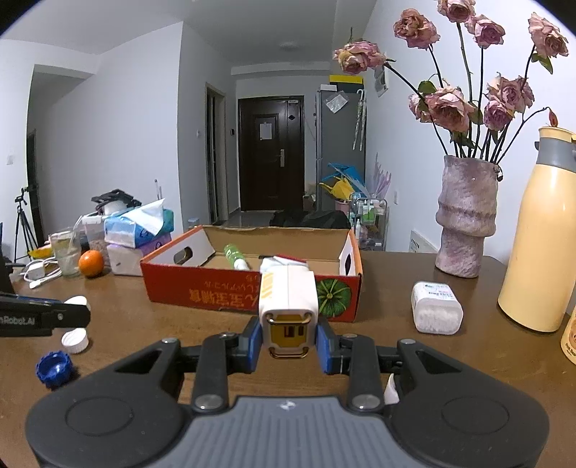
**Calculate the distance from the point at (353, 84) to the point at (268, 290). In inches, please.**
roughly 125.3 inches

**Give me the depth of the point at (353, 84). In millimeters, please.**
roughly 2504 millimeters

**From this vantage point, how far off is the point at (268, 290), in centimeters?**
roughly 14.0 centimeters

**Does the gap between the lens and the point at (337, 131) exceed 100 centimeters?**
yes

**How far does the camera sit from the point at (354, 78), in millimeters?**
roughly 2506 millimeters

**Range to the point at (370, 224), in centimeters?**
roughly 185.8 centimeters

